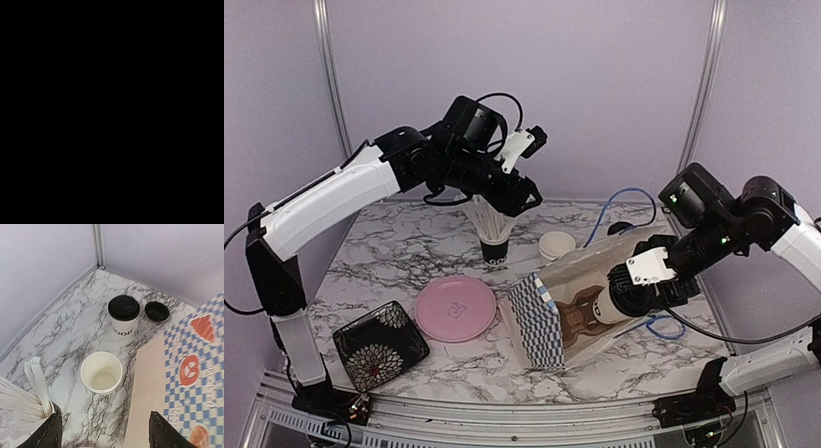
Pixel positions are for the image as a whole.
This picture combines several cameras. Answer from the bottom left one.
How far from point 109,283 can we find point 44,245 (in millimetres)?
316

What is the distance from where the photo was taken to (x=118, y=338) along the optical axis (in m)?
0.51

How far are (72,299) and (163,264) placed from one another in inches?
15.92

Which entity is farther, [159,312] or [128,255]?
[128,255]

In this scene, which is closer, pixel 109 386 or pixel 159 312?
pixel 109 386

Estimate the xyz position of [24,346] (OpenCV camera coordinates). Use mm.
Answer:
(-312, 37, 503)

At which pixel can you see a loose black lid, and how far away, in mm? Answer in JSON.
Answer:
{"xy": [157, 311], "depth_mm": 553}

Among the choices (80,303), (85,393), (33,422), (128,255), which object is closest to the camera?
(33,422)

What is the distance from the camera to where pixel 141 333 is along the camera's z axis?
1.683ft

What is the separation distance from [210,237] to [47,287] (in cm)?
63.1

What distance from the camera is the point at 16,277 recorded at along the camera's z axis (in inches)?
16.77

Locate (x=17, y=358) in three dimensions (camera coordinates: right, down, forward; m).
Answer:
(-0.329, 0.078, 0.477)

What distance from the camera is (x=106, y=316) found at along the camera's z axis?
55.8cm

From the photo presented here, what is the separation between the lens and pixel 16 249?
1.223 ft

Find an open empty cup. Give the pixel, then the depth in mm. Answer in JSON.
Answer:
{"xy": [101, 372], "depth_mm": 416}

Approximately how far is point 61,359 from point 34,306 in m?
0.25

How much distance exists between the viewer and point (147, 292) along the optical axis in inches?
24.33

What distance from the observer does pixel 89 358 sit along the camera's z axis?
0.34 meters

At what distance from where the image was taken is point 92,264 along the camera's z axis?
2.432 feet
